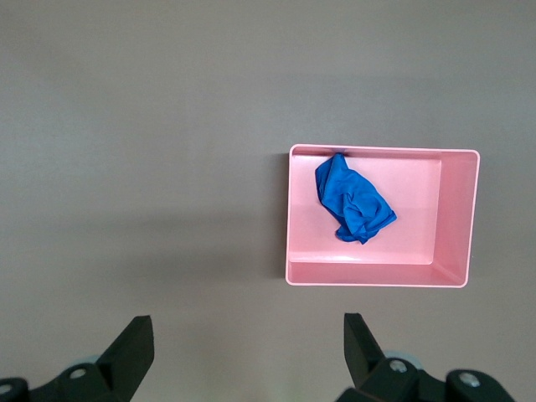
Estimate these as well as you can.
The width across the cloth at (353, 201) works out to 0.09 meters.
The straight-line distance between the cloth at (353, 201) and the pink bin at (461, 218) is 0.20 meters.
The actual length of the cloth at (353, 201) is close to 0.17 meters.
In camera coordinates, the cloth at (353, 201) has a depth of 0.60 meters.
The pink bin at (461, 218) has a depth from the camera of 0.59 meters.
